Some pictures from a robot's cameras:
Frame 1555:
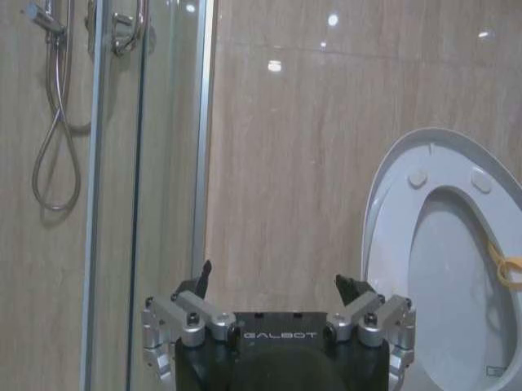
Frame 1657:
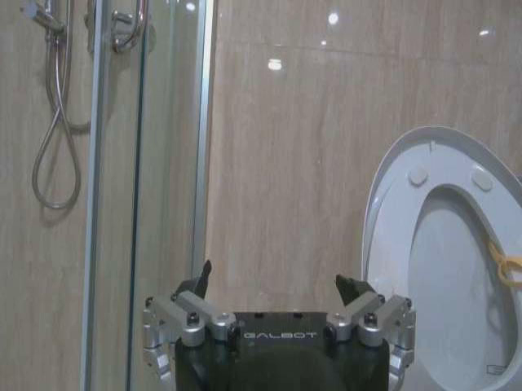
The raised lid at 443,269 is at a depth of 57.0 cm.
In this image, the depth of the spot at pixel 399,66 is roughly 82.8 cm.
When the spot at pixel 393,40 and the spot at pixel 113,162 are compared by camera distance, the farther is the spot at pixel 393,40.
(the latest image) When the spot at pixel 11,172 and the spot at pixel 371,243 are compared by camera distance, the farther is the spot at pixel 11,172.
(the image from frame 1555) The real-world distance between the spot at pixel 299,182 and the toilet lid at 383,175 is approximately 29.4 cm.
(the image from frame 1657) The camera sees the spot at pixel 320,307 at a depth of 84.0 cm.
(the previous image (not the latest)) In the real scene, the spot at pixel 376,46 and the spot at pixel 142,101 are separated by 71.9 cm, point to point.
